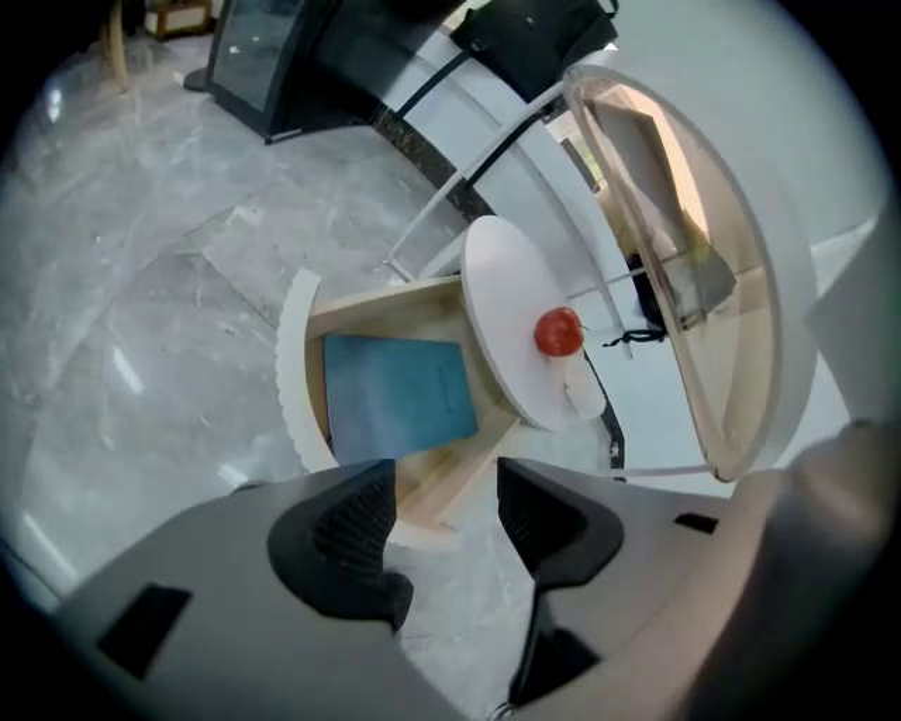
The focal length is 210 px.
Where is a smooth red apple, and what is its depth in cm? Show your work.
Pixel: (559, 334)
Endpoints: (534, 332), (582, 332)
Size in pixels = 582 − 534 = 48 px
Actual size ≈ 7.5 cm
Distance = focal length × actual size / size in pixels = 210 × 7.5 / 48 = 32.8 cm
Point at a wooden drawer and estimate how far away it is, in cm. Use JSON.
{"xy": [380, 300], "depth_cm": 22.7}
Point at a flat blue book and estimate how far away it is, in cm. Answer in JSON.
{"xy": [397, 393], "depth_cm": 28.3}
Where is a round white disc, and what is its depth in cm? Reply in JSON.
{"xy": [500, 303], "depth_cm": 30.0}
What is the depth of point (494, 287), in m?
0.302
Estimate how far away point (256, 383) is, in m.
0.240
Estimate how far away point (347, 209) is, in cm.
40.1
